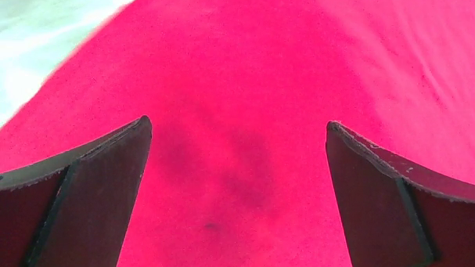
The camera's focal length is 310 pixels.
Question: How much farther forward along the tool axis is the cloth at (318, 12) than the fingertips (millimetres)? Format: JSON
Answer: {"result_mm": 121}

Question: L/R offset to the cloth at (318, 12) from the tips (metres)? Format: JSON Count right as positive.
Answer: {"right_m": 0.059}

